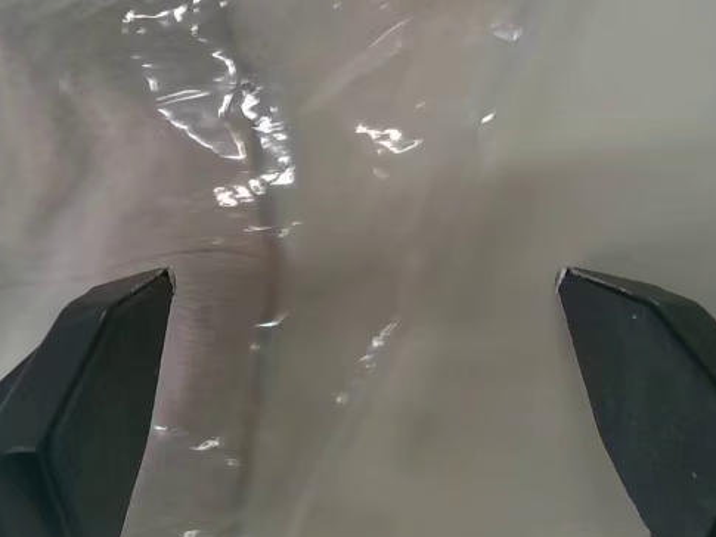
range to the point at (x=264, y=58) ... 11.8 cm.
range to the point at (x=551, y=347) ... 10.3 cm.
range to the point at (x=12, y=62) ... 14.5 cm.
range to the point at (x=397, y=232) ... 11.2 cm.
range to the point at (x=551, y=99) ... 10.2 cm.
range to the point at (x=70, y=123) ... 13.8 cm.
